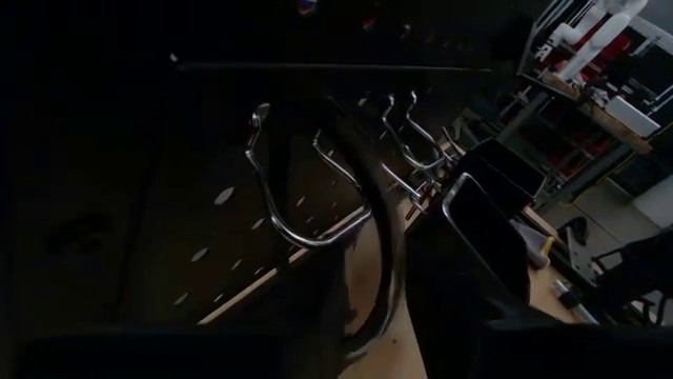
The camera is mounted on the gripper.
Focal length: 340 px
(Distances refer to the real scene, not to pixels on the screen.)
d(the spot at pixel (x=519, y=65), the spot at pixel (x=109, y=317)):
37.7 cm
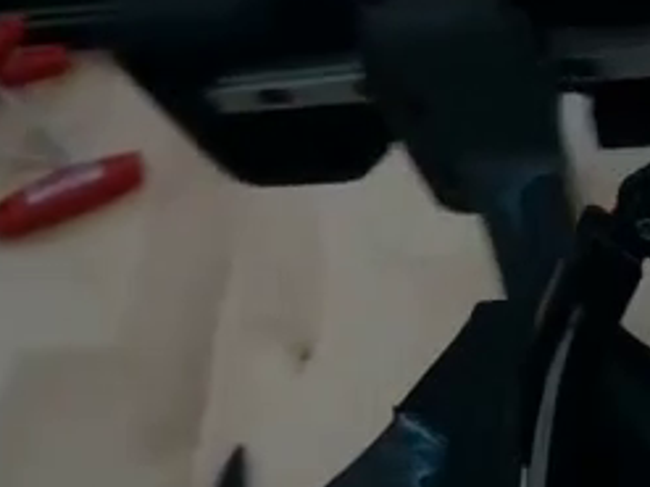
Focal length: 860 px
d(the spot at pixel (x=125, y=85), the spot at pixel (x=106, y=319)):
17.7 cm
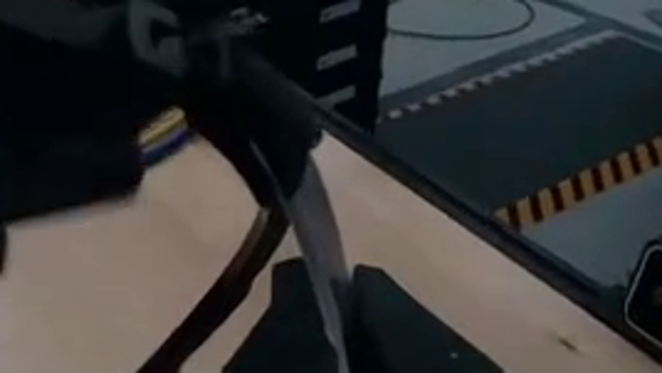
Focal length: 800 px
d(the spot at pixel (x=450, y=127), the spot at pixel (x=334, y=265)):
196.6 cm
